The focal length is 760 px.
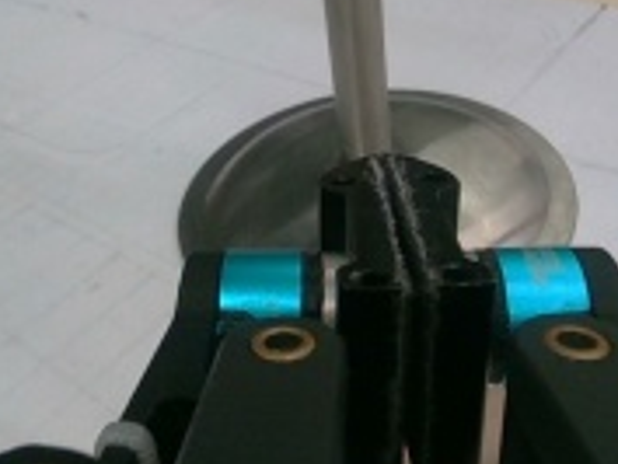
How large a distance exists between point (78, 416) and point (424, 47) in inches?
9.59

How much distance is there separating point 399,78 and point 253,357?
0.31m

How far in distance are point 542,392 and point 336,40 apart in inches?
7.83

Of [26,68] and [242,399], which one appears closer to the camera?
[242,399]

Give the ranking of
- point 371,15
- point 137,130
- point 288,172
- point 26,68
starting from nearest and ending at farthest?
point 371,15
point 288,172
point 137,130
point 26,68

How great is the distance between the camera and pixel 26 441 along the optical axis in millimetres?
223

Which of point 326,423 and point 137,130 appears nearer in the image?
point 326,423

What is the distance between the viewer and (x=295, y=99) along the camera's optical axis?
0.35 m

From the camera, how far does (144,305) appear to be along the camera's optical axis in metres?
0.26

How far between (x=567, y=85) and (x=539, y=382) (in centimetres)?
29.7

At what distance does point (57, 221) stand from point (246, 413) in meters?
0.26

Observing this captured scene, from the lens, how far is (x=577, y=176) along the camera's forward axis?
28.3 cm

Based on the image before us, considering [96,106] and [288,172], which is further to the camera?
[96,106]

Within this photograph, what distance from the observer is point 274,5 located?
439 mm

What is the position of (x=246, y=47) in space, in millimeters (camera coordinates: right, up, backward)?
(-34, 99, -401)

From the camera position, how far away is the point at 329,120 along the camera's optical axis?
32.3 cm

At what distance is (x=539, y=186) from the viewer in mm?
277

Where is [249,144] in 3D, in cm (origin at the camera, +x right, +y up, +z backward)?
(-2.5, 3.7, -32.0)

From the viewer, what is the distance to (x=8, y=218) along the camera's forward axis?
31.0 cm

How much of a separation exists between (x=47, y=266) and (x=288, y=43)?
182 mm

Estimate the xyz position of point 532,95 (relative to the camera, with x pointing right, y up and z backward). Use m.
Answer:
(0.098, 0.060, -0.330)

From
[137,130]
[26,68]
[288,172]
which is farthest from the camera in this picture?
[26,68]

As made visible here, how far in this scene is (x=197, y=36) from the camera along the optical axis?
0.42 meters
